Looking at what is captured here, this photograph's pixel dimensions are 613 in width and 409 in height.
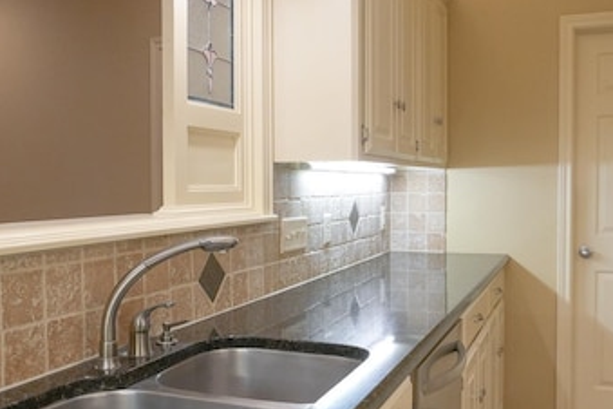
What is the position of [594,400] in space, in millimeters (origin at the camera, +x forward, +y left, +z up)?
(3061, -1476, -1006)

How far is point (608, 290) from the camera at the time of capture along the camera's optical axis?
9.91 ft

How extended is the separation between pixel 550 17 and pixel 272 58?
1706mm

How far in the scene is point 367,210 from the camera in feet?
9.70

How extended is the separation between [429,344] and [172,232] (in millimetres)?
705

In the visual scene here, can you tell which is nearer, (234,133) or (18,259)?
(18,259)

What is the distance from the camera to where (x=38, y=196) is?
12.7 ft

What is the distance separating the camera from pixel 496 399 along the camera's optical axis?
2.74 m

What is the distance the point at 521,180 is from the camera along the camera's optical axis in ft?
10.1

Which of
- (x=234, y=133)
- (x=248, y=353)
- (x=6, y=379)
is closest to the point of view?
(x=6, y=379)

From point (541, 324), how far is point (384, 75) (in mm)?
1696

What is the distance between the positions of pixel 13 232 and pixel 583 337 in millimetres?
2808

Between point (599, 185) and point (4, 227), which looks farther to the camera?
point (599, 185)

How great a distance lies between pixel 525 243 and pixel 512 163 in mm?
415

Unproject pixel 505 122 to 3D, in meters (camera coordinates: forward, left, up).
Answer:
(3.11, -1.03, 0.43)

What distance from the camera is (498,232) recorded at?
10.3 ft

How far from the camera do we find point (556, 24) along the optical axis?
2999mm

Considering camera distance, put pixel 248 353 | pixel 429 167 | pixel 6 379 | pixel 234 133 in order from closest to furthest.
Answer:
pixel 6 379, pixel 248 353, pixel 234 133, pixel 429 167

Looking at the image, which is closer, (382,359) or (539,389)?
(382,359)

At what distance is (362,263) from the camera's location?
285 cm

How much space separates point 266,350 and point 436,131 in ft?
5.74

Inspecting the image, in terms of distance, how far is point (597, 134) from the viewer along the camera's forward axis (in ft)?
9.88

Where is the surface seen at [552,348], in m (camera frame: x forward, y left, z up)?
(3.07, -1.26, -0.74)
